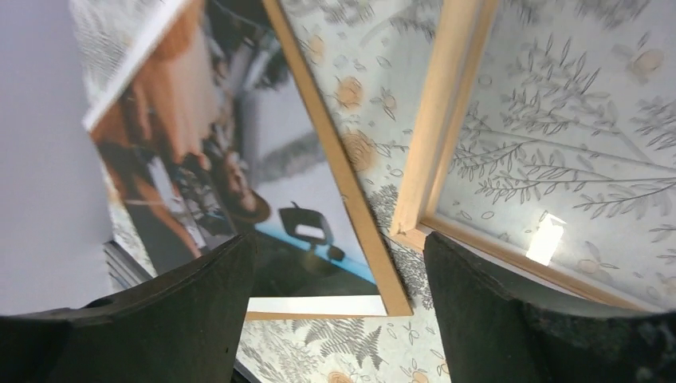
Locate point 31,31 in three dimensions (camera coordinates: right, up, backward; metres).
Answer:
(-0.379, 0.200, -0.418)

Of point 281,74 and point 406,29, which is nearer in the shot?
point 406,29

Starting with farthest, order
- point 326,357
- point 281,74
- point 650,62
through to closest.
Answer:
point 326,357, point 281,74, point 650,62

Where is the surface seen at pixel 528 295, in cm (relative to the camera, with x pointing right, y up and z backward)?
(4.1, -2.2, -7.6)

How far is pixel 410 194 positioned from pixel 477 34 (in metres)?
0.086

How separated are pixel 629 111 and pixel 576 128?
0.063ft

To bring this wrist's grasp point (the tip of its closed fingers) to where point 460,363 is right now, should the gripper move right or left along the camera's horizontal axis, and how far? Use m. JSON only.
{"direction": "right", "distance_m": 0.037}

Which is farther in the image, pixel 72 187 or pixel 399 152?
pixel 72 187

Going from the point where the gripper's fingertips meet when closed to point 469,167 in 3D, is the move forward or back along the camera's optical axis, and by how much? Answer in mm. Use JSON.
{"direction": "forward", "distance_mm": 43}

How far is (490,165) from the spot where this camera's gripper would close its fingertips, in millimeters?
95

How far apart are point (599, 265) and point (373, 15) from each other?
178 millimetres

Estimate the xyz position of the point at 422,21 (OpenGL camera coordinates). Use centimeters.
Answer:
(4.3, 9.2, -18.1)

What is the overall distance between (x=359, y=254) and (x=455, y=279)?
15.0 cm

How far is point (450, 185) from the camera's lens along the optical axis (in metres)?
0.202

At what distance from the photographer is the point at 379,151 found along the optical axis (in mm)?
222

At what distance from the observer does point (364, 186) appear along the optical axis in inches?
9.40

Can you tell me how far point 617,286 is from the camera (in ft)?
0.552

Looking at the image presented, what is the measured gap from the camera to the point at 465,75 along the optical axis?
16.8 centimetres

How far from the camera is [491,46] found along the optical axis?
166 mm

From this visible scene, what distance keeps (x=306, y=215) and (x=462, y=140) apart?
13.5 cm

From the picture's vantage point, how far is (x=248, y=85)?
0.265 metres

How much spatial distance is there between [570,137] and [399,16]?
10.7 centimetres

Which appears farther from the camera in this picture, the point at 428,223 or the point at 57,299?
the point at 57,299

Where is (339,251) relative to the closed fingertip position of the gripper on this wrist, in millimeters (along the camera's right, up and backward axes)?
(-1, -25, -116)

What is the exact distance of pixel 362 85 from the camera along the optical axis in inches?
8.42

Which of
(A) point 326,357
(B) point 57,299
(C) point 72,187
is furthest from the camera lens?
(B) point 57,299

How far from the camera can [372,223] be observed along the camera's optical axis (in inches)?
9.35
